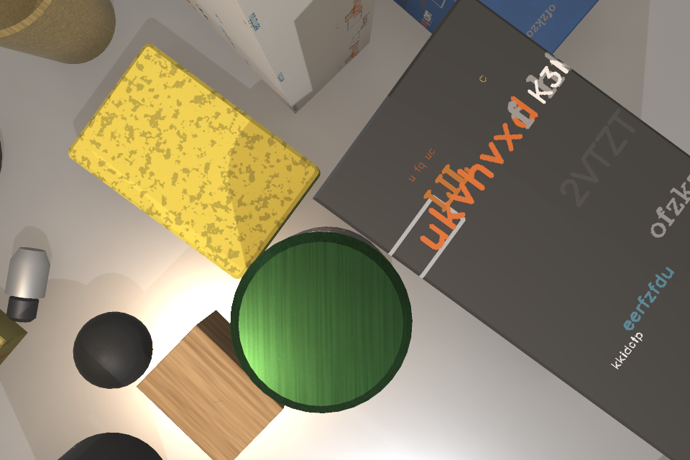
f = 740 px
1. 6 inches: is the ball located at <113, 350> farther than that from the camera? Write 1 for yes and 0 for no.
1
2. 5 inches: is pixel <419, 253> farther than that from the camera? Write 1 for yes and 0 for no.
1
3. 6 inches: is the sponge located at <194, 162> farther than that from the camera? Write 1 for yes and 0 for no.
1
